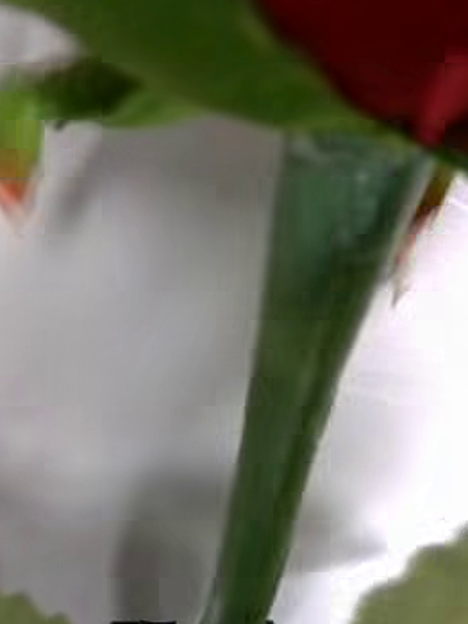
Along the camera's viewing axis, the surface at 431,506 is 10.3cm out.
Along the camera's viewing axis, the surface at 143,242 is 8.0cm out.
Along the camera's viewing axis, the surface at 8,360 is 8.2cm out.
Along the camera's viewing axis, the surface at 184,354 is 8.6cm out.
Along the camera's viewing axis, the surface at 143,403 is 8.8cm out.
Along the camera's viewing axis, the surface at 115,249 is 8.0cm out.
